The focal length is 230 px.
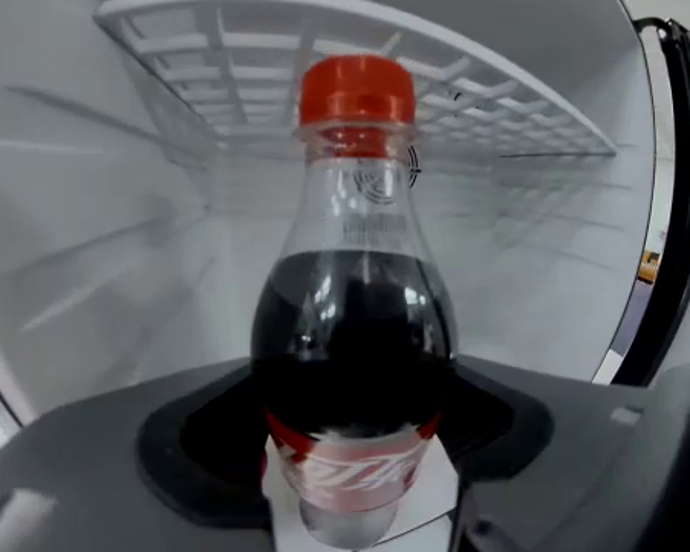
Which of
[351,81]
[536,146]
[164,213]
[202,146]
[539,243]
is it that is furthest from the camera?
[539,243]

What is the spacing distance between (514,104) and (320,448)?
21.1 cm

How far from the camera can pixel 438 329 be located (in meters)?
0.089

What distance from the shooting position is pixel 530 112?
99 millimetres

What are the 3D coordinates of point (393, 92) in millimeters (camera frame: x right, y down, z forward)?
(18, -65, 66)

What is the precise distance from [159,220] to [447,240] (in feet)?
0.989

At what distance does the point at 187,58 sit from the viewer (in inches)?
3.62

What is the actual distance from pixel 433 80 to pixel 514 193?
0.245 metres

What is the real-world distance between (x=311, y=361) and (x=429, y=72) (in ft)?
0.441

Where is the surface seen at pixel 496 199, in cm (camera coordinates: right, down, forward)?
(21.3, -10.2, 27.7)

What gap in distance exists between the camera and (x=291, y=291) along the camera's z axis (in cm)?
8.7

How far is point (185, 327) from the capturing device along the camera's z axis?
13.6 cm

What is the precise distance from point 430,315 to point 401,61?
0.110 meters

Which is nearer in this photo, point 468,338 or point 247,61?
point 247,61

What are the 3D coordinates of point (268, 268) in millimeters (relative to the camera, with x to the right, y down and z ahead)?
(-79, -7, 234)

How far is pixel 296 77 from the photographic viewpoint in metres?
0.087

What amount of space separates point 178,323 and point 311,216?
0.362 ft

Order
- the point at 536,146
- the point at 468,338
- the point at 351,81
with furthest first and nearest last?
the point at 468,338 → the point at 536,146 → the point at 351,81

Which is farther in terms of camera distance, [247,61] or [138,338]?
[247,61]

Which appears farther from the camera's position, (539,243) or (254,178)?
(539,243)

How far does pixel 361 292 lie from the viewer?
0.080m

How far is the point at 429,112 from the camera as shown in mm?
136

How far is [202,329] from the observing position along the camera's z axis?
168 millimetres
